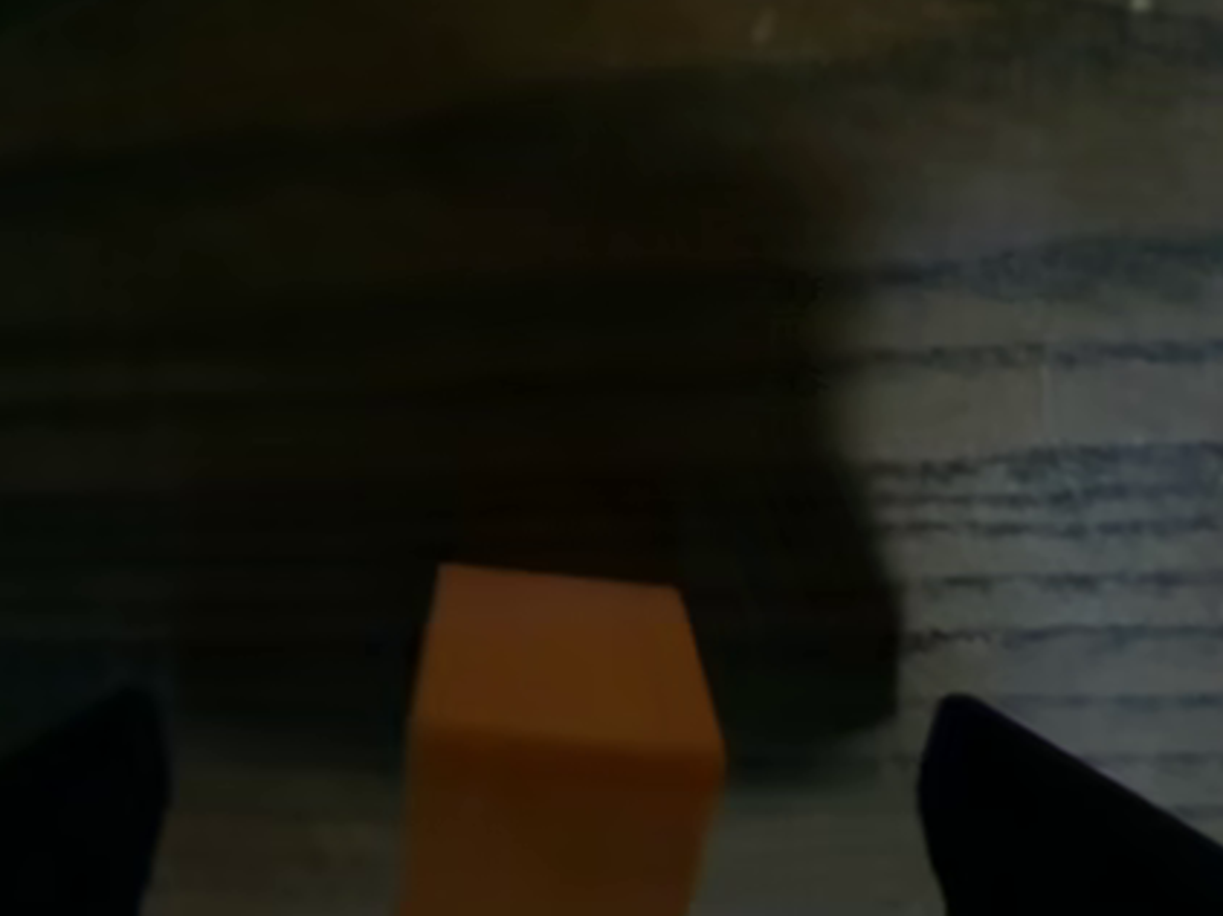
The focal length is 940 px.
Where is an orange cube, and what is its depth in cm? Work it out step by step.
Location: (566, 749)
Endpoints: (409, 743), (722, 759)
Apparent span = √((722 − 409)² + (759 − 743)²) = 313 px
Real span ≈ 2.5 cm
Depth = focal length × real span ÷ apparent span = 940 × 2.5 ÷ 313 = 7.5 cm
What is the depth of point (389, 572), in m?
0.10
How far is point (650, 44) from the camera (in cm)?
8.3
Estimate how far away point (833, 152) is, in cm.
8.6
